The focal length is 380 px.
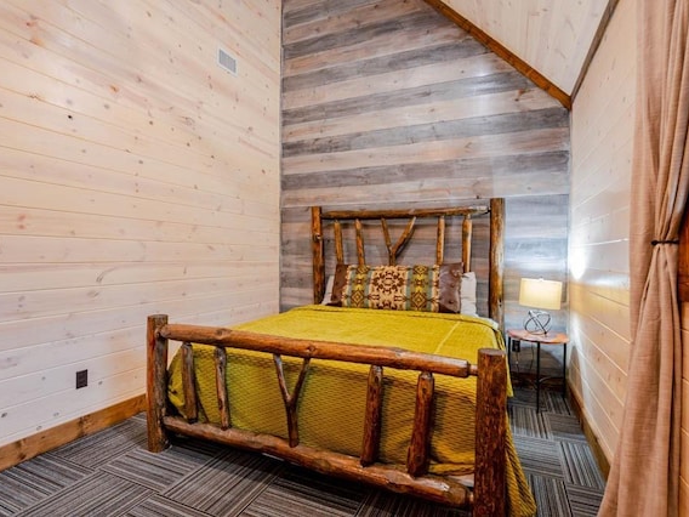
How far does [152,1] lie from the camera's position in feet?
8.14

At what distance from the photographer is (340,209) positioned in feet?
11.6

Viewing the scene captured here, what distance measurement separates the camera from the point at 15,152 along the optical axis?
6.00 feet

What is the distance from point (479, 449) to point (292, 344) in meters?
0.80

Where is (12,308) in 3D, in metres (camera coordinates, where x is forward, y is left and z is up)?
(1.83, 1.55, -0.24)

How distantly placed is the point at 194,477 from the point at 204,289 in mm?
1425

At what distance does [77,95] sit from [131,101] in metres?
0.32

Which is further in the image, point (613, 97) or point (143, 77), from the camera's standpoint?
point (143, 77)

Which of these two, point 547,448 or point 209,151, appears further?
point 209,151

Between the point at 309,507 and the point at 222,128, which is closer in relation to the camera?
the point at 309,507

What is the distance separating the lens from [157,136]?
8.21 feet

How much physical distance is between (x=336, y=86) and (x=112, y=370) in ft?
9.46

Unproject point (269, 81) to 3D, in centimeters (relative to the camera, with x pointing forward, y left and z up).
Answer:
(361, 70, 167)

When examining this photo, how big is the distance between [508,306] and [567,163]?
45.7 inches

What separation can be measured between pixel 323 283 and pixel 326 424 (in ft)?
6.60

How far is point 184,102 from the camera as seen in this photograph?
8.89 ft

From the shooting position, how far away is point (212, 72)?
2.96 m

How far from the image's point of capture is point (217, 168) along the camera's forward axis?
9.83 ft

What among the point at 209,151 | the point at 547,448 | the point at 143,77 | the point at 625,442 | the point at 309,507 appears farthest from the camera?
the point at 209,151

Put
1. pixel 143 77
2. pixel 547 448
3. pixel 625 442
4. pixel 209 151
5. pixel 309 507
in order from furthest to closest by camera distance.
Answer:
pixel 209 151
pixel 143 77
pixel 547 448
pixel 309 507
pixel 625 442

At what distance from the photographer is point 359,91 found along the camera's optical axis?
11.3 feet

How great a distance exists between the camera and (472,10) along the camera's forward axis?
2.76m

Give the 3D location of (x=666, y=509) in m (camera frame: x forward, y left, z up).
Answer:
(0.99, -0.86, -0.67)
